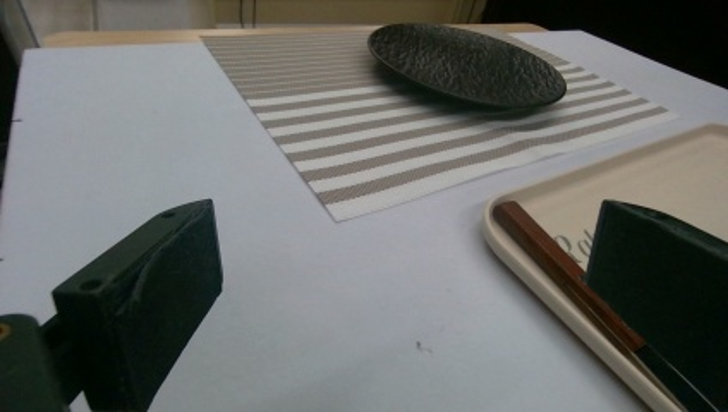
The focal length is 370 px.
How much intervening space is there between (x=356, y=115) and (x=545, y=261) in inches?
7.16

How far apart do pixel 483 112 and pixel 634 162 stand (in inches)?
5.27

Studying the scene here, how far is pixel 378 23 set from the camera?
5.911ft

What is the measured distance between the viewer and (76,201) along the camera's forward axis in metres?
0.197

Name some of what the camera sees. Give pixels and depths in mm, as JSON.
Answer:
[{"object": "plate", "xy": [467, 64], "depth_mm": 416}, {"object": "brown handle", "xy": [550, 256], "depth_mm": 198}]

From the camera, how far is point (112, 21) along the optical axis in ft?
7.028

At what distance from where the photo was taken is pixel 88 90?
27.1cm

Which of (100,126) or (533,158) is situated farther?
(533,158)

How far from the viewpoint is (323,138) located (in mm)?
275

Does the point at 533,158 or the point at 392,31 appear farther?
the point at 392,31

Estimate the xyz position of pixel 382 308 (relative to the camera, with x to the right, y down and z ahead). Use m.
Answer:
(0.009, 0.049, 0.176)

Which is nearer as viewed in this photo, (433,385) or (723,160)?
(433,385)

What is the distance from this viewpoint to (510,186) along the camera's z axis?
0.266 m

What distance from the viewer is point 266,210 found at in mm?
214

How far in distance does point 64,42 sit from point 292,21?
135.3 cm

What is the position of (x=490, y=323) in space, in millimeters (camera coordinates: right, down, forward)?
(62, 57, 178)

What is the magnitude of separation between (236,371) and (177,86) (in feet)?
0.782

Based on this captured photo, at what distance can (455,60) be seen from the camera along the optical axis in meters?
0.420
